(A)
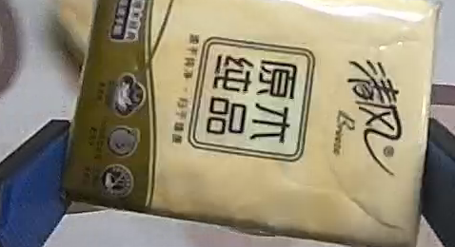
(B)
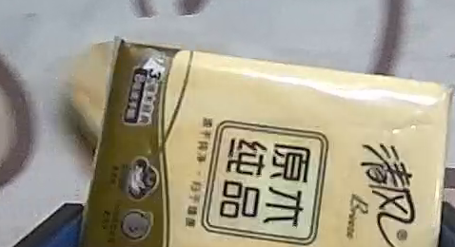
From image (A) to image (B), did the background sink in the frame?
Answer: yes
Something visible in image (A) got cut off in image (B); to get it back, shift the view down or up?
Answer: down
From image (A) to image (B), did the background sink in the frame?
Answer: yes
